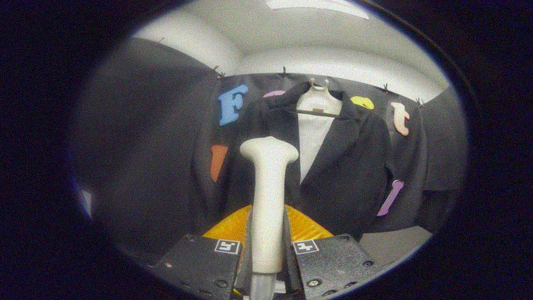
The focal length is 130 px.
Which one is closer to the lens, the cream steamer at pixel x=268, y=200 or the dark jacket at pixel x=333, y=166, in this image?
The cream steamer.
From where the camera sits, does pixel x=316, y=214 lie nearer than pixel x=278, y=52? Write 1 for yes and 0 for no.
1
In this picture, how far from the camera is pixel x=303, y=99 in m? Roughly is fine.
Approx. 0.33 meters.
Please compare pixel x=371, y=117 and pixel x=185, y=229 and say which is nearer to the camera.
Pixel x=371, y=117.
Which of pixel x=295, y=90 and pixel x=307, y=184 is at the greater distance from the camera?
Pixel x=295, y=90.
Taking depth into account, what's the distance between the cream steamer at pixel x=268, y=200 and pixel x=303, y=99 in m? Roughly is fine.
Approx. 0.32 meters.
